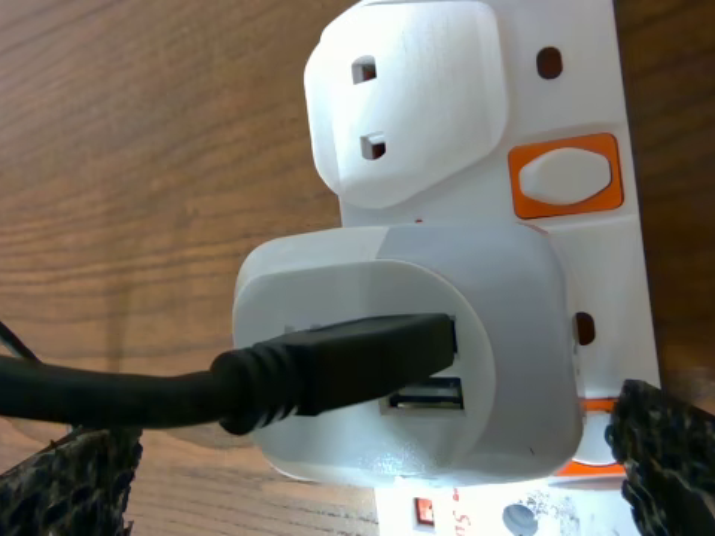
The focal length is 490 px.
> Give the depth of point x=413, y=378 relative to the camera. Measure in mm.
Approximately 68 mm.
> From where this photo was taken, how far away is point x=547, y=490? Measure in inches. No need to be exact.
It's 4 in away.
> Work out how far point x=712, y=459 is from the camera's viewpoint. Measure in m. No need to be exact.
The depth is 0.07 m.
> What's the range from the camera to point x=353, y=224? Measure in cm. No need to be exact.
I'd estimate 12 cm.
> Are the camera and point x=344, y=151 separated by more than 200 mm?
no
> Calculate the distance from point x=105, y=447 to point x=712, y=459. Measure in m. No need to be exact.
0.10 m
